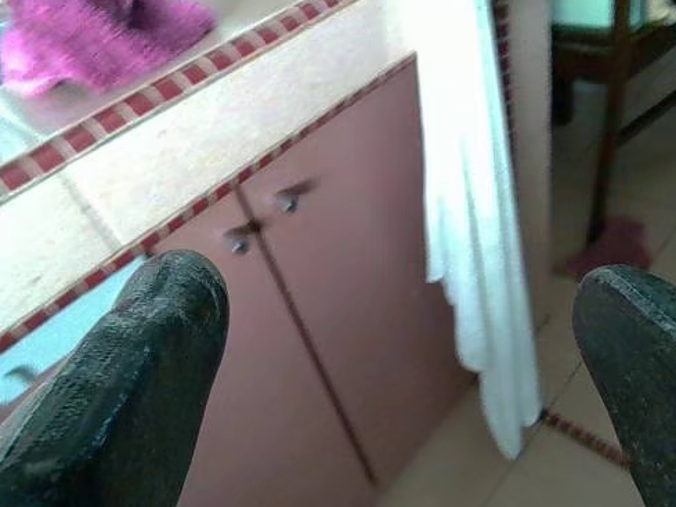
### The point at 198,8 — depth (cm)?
Roughly 40.0 cm

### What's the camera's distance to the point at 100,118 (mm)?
Roughly 350 mm

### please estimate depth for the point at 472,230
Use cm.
Roughly 56.7 cm

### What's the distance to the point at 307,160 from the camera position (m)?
Roughly 0.516 m

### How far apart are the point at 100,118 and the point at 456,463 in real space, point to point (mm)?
Roughly 781 mm

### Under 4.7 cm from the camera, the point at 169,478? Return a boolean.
False

